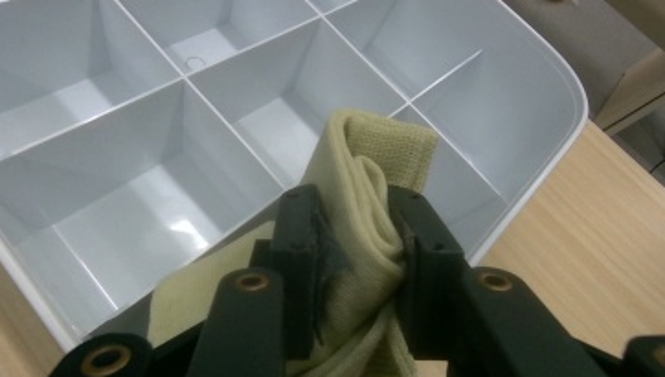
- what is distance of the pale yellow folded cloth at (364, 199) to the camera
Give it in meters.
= 0.087
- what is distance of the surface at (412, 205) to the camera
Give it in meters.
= 0.091
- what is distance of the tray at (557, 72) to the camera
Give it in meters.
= 0.207
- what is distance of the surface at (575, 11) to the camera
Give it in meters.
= 1.883
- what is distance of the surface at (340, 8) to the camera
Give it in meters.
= 0.206
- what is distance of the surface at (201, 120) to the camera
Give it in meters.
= 0.165
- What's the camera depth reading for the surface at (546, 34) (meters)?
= 1.716
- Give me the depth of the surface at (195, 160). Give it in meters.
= 0.191
